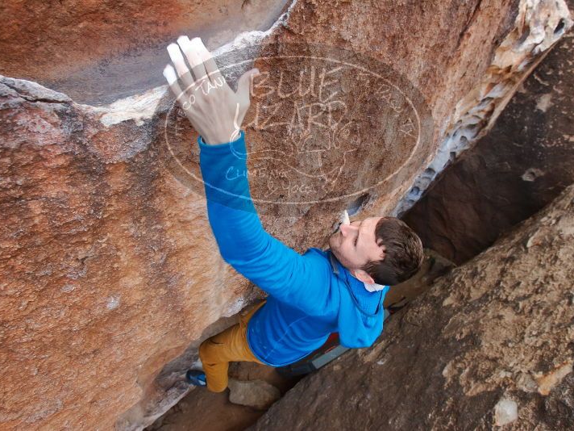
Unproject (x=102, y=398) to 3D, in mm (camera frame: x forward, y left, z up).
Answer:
(1455, 619, -613)

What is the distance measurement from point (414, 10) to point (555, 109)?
158 cm

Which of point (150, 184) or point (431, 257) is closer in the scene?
point (150, 184)

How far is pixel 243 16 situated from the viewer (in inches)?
44.4

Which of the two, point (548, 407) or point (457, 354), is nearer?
point (548, 407)

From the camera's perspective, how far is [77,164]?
93 cm

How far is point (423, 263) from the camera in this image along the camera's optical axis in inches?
131

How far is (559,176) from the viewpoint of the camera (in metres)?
2.52

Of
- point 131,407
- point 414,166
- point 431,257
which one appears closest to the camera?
point 131,407

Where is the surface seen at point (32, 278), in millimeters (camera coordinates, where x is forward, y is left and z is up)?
(996, 583, -145)

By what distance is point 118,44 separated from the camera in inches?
42.2

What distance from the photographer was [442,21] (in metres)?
1.41

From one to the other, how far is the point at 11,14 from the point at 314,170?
0.89 m

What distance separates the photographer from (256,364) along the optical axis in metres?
2.66

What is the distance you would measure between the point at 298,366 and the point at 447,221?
1.53m

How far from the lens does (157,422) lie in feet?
7.84

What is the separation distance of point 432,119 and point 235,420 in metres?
1.94

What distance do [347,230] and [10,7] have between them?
984 mm

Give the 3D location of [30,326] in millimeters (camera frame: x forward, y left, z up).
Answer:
(1067, 631, -272)

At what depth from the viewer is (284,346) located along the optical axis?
5.10 ft

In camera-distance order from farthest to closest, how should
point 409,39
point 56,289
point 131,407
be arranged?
point 131,407 > point 409,39 > point 56,289

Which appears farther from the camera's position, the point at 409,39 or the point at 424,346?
the point at 424,346

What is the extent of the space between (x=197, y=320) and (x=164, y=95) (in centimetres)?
87
